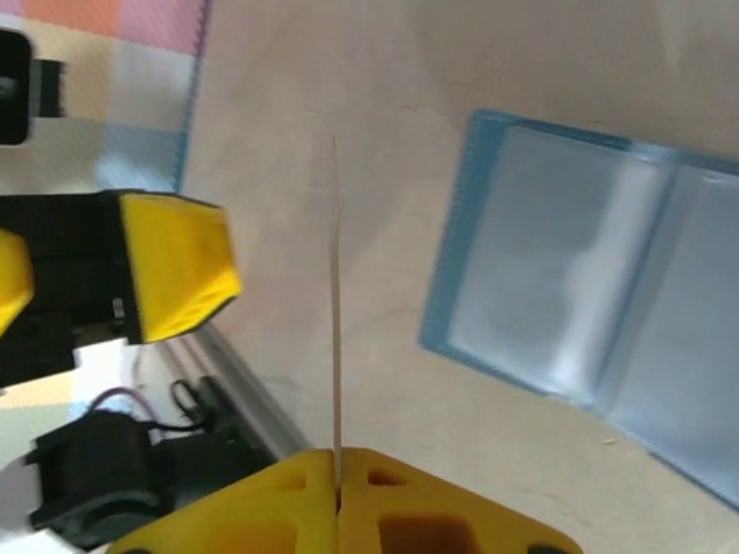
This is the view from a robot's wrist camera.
> How far does the camera sit from pixel column 74, row 534? [centimeters]
38.5 centimeters
> Quick one: depth of pixel column 582, row 401? [centimeters]
23.7 centimeters
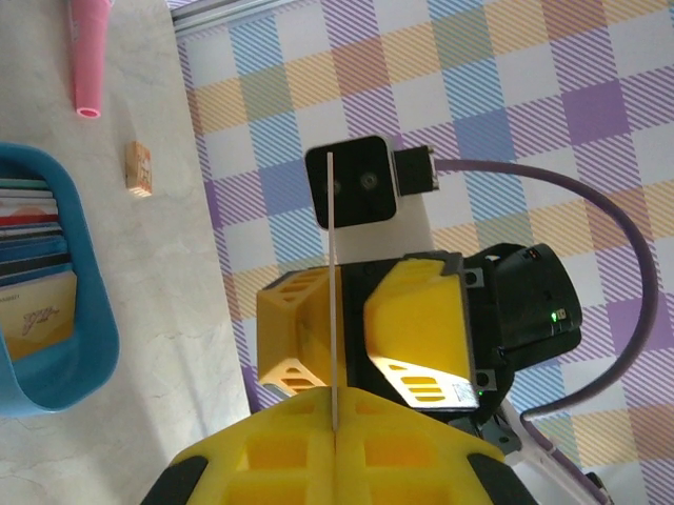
> How far does the camera sit from pixel column 575, row 102? [centimeters]
67.0 centimeters
> Quick one: depth of pixel column 597, row 162? [centimeters]
66.7 centimeters
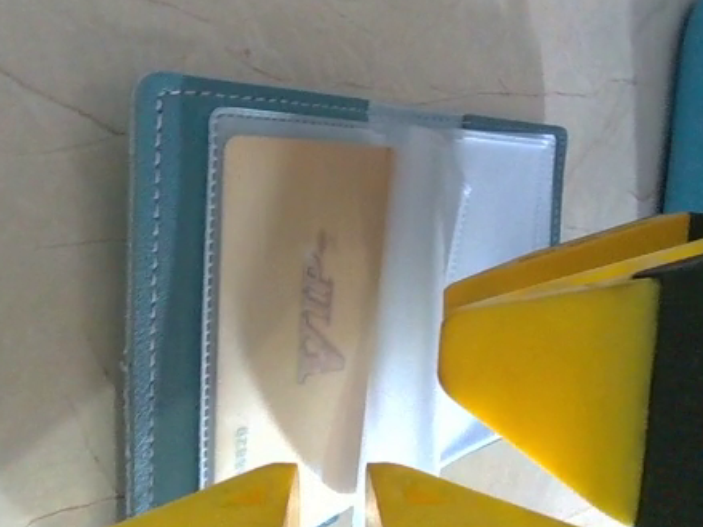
> How far does the camera sit from pixel column 287, row 313? [centimeters]
13.0 centimeters
> Quick one: depth of pixel column 132, row 402? [centimeters]
11.0 centimeters
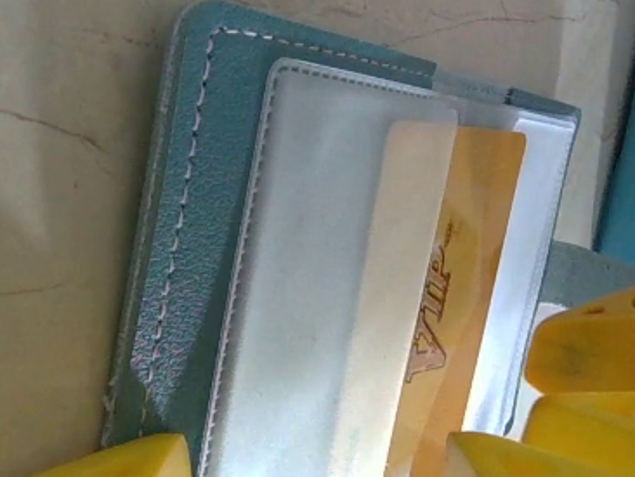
> How far does the camera sit from pixel column 13, row 21? [centimeters]
6.4 centimeters
> Quick one: depth of pixel column 304, row 32? [centimeters]
8.7 centimeters
